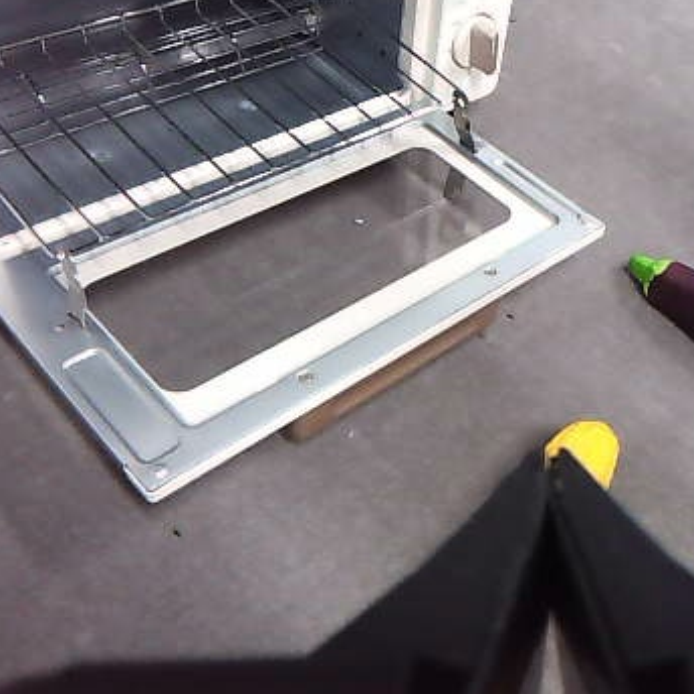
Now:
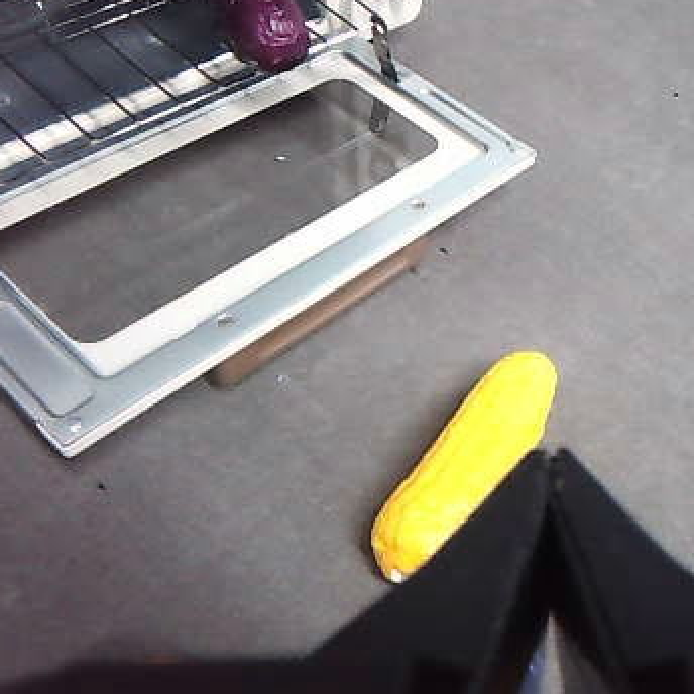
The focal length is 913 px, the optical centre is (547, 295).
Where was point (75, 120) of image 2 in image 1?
[174, 177]
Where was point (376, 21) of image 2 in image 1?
[458, 95]
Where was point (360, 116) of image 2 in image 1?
[434, 183]
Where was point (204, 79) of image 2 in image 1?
[295, 144]
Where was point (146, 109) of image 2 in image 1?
[239, 170]
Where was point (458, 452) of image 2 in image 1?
hidden
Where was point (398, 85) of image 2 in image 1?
[475, 156]
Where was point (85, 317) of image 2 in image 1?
[171, 367]
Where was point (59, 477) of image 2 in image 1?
[138, 521]
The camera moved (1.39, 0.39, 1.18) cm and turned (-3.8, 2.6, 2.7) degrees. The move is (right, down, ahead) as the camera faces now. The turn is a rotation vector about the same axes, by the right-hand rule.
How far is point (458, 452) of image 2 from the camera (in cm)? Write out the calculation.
Match in image 1: hidden, so can't triangulate
Estimated depth ≈ 40.2 cm
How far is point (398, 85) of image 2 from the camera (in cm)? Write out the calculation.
Match in image 1: (475, 156)
Lens distortion: small
Corrected for the turn = (475, 156) rotated by (3.8, -2.6, -2.7) degrees = (424, 97)
Disparity in x = 424 - 398 = 26 px
Pixels from centre = 424 - 547 = -123 px
Depth = (focal length × move right - pixels from centre × move ahead) / disparity = (913 × 1.39 - (-123) × 1.18) / 26 = (1269.07 - (-145.14)) / 26 = 1414.21 / 26 = 54.4 cm
